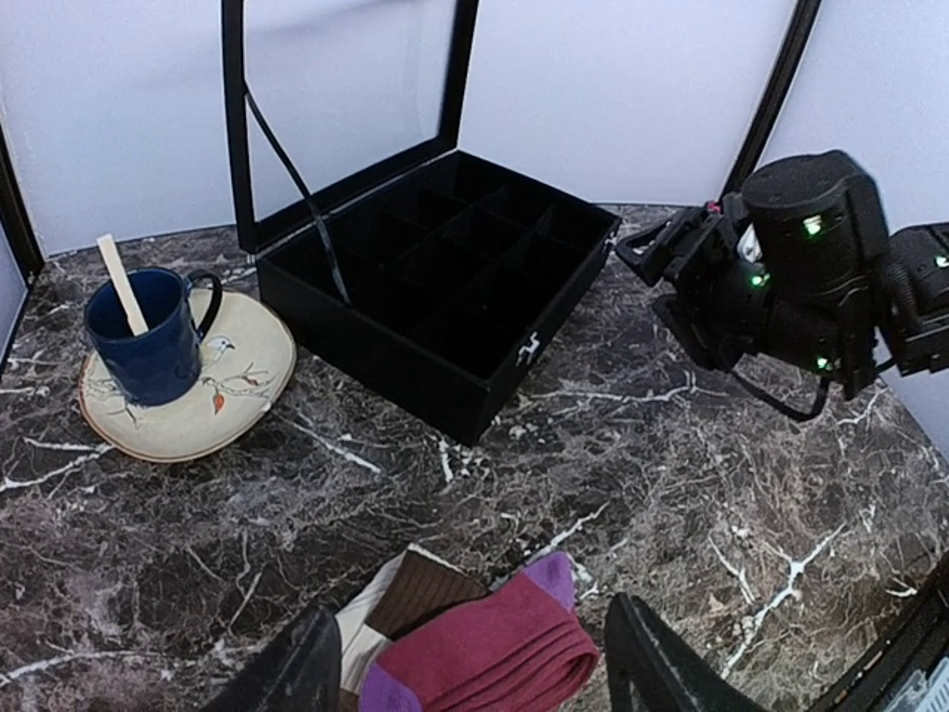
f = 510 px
Input: Where does the dark blue cup at (153, 367) sit laterally compared with the fingertips? No need to be exact.
Output: left: 9 inches
Input: remaining end effector advance to the dark blue cup at (153, 367)? No need to be exact.
Output: ~10 inches
